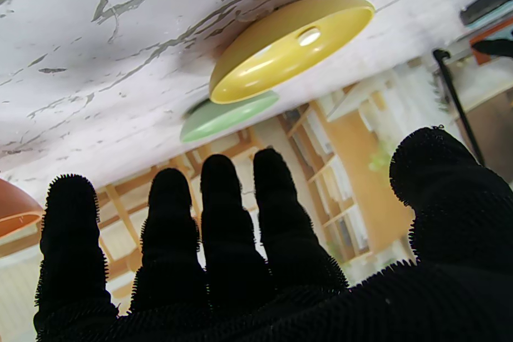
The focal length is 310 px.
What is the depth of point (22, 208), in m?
0.14
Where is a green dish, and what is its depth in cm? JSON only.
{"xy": [213, 117], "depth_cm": 24.0}
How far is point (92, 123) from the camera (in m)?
0.18
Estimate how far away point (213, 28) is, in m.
0.14
